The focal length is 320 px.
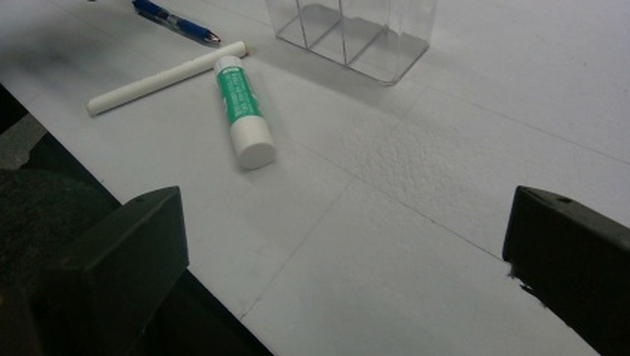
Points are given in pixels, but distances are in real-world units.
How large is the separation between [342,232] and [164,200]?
5.05 inches

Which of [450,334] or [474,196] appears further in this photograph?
[474,196]

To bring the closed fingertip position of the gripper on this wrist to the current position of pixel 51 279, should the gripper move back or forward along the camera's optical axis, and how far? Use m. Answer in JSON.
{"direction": "back", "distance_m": 0.061}

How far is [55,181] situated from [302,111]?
20.1 cm

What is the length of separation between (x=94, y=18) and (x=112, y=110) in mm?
167

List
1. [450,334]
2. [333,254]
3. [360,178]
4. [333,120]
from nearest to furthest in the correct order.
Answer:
[450,334] → [333,254] → [360,178] → [333,120]

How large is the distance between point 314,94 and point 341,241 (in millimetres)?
121

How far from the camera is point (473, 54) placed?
0.248 metres

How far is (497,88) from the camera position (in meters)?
0.228

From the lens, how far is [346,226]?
0.634 feet

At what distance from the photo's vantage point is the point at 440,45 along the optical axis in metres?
0.258

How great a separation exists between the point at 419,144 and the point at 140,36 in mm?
303

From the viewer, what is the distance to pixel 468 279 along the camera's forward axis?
0.168 metres

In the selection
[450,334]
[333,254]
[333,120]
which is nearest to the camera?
[450,334]

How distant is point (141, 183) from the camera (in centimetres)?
23.4

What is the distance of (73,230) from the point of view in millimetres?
216

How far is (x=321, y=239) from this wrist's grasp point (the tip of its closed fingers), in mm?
85

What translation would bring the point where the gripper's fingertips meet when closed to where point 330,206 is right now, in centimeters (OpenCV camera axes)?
(0.1, 1.2, 8.9)

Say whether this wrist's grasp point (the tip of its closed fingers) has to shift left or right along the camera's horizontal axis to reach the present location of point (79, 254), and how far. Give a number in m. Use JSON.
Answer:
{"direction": "left", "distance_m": 0.050}

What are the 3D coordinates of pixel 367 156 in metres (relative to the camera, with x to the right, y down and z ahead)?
(0.036, -0.014, 0.215)

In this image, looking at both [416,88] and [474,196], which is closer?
[474,196]

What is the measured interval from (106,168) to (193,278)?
0.405 ft

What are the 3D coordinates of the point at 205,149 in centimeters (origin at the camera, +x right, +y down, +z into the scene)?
(-8.1, -2.1, 24.1)

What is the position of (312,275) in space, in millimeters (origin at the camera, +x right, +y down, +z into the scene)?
(-1, 55, 182)

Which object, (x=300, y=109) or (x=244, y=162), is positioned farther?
(x=300, y=109)

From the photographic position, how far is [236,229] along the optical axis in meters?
0.204

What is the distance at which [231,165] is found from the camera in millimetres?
229
